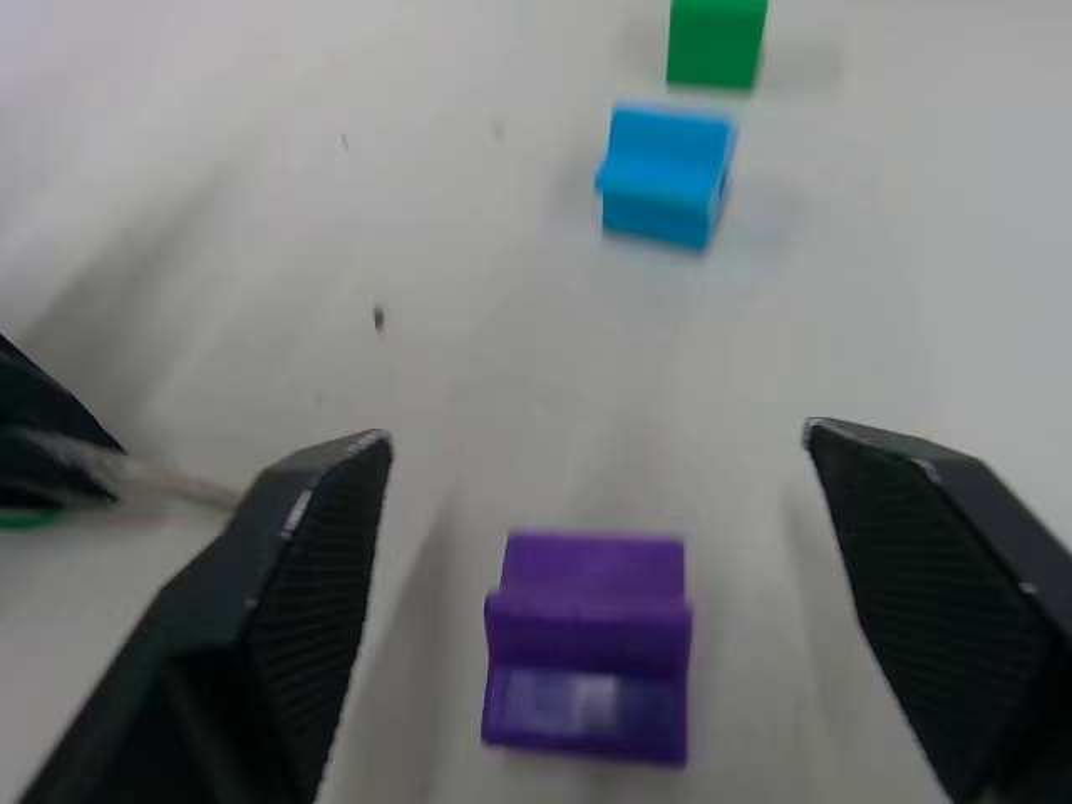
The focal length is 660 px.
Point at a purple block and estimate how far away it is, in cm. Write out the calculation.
Pixel: (590, 612)
Endpoints: (583, 753), (590, 533)
Apparent size = √((590 − 583)² + (753 − 533)²) = 220 px
Real size ≈ 3.0 cm
Distance from the camera = focal length × real size ÷ apparent size = 660 × 3.0 ÷ 220 = 9.0 cm
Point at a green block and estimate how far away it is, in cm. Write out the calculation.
Pixel: (716, 34)
Endpoints: (670, 38), (759, 44)
Apparent size = √((759 − 670)² + (44 − 38)²) = 89 px
Real size ≈ 2.7 cm
Distance from the camera = focal length × real size ÷ apparent size = 660 × 2.7 ÷ 89 = 20.0 cm
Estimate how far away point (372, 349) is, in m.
0.158
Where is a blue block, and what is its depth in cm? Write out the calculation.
Pixel: (664, 175)
Endpoints: (652, 237), (675, 110)
Apparent size = √((675 − 652)² + (237 − 110)²) = 129 px
Real size ≈ 3.1 cm
Distance from the camera = focal length × real size ÷ apparent size = 660 × 3.1 ÷ 129 = 15.9 cm
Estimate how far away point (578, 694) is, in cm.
9.3
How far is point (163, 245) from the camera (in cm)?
19.1
